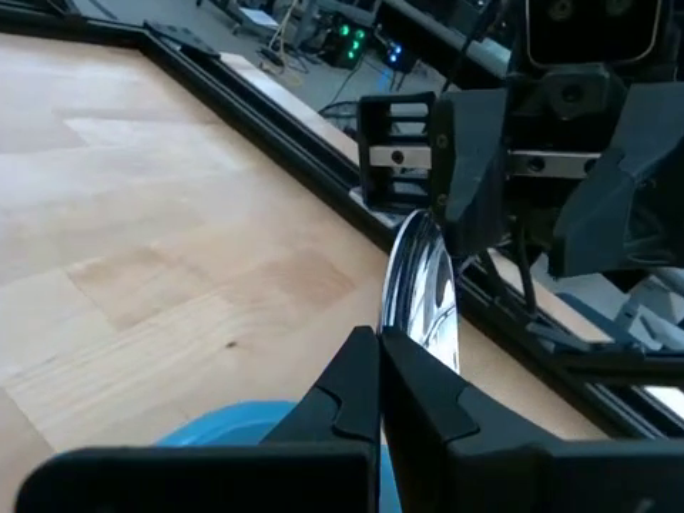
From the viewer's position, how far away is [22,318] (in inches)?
7.39

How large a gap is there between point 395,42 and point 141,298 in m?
0.84

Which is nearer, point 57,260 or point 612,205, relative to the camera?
point 612,205

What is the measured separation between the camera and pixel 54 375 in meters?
0.18

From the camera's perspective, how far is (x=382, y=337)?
0.10 m

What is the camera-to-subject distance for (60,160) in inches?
10.95

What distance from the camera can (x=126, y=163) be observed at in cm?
31.0

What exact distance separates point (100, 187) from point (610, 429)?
388 millimetres

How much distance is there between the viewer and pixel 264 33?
13.988 feet

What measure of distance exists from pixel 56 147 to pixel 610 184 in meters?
0.30

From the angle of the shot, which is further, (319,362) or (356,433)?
(319,362)

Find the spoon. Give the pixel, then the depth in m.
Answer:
[423, 291], 0.137 m

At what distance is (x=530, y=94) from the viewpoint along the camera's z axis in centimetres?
18.4

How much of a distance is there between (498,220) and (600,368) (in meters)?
0.22

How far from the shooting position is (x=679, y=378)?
0.31 m

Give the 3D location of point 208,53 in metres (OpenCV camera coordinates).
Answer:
(-0.145, -0.221, 0.499)

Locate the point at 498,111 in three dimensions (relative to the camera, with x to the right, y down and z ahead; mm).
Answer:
(56, -52, 168)

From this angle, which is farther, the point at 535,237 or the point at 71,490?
the point at 535,237
